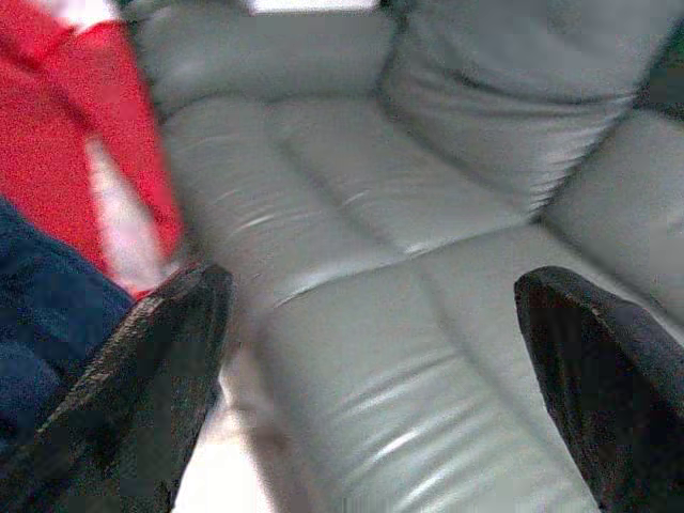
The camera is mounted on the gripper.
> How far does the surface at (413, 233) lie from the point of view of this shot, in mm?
650 millimetres
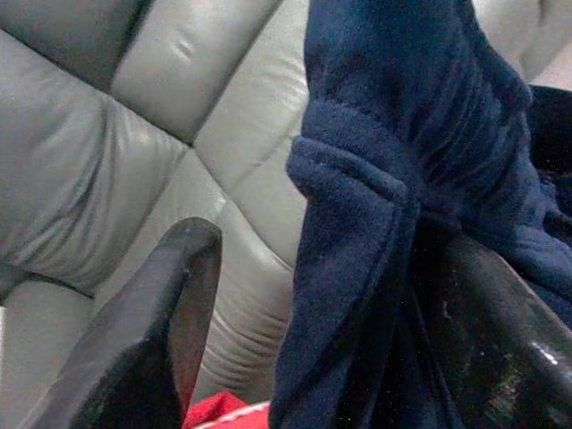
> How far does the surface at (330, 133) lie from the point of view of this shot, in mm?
69 millimetres
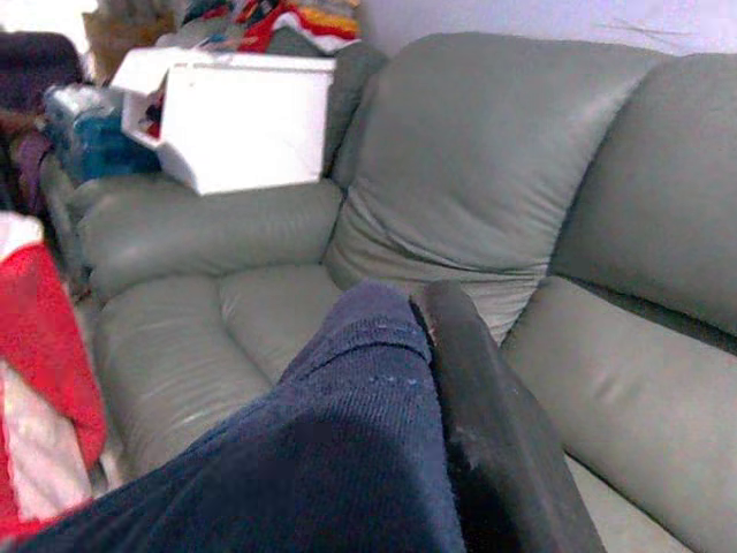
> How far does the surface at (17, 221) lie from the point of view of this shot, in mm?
523 millimetres
